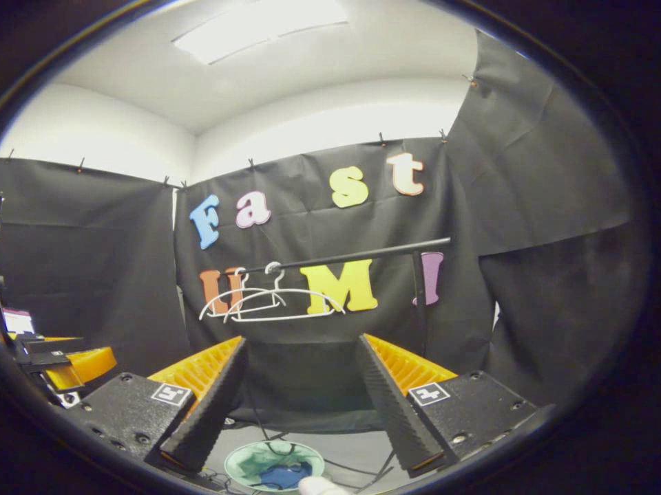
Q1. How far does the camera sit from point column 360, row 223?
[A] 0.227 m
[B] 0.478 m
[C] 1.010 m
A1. C

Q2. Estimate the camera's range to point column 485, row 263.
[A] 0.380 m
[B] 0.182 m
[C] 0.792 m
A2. C

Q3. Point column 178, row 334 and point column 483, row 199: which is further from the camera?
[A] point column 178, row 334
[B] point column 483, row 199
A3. A

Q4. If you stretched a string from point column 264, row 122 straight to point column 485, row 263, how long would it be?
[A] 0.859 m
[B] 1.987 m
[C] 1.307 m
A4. B

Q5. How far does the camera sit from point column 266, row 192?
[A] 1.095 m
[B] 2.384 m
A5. A

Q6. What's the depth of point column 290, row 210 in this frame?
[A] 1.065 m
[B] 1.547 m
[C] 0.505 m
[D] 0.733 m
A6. A

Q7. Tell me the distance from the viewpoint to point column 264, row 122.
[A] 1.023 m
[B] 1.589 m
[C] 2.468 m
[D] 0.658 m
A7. B

